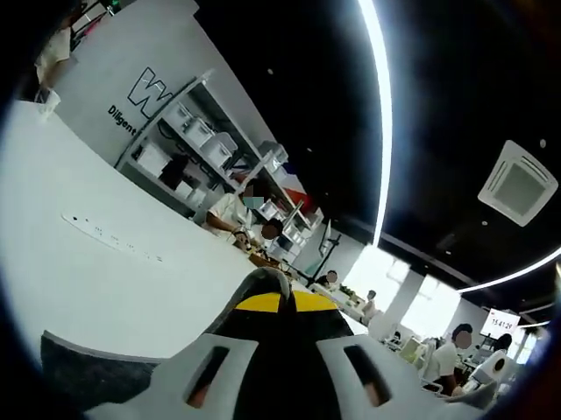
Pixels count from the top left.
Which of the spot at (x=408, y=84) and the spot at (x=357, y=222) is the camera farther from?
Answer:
spot at (x=357, y=222)
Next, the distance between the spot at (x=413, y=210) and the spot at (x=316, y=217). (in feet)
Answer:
9.1
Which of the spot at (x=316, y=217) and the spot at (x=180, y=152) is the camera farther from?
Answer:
spot at (x=316, y=217)
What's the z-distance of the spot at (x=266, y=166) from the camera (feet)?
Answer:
9.1
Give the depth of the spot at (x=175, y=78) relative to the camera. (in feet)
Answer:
5.4
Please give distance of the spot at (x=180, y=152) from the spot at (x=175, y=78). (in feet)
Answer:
3.5
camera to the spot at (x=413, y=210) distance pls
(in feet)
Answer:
9.7
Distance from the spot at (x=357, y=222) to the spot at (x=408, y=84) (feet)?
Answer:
13.2
